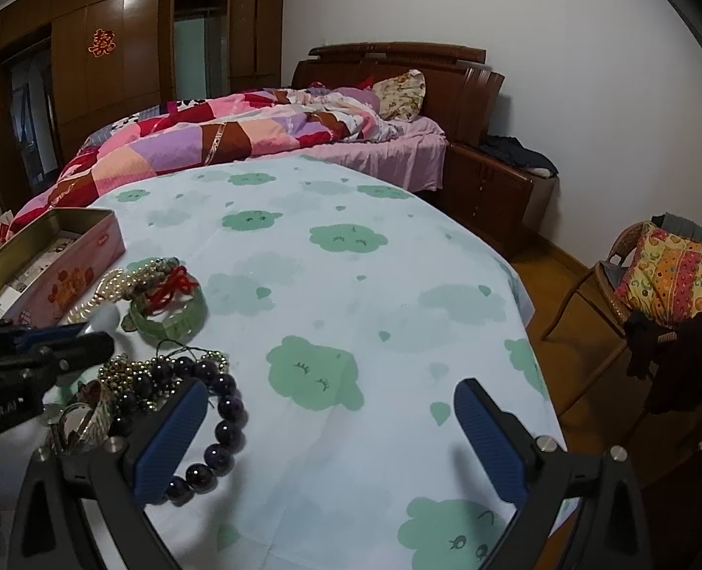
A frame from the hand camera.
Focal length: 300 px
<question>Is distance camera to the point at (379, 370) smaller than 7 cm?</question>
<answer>no</answer>
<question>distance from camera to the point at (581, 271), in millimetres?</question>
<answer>1356 mm</answer>
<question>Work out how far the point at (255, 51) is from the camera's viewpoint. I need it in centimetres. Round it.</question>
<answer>251 cm</answer>
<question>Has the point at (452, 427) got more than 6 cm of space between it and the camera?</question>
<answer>yes</answer>
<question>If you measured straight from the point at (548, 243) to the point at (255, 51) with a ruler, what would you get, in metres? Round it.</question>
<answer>3.43 m</answer>
